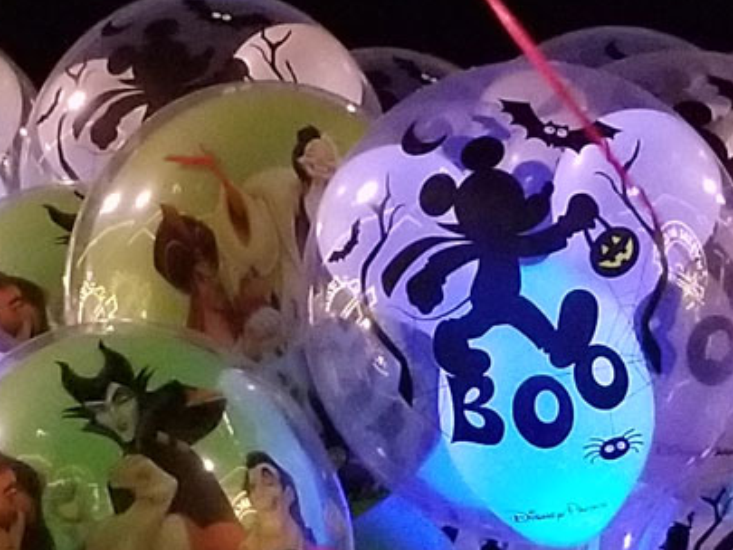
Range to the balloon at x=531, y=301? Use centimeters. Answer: About 220.8 cm.
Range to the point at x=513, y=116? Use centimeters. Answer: About 232.1 cm.
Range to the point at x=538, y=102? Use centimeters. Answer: About 234.0 cm.
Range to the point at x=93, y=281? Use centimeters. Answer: About 241.6 cm.
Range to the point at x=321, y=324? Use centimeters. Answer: About 230.5 cm.
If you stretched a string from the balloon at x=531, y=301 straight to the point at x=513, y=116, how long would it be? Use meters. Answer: About 0.200 m.
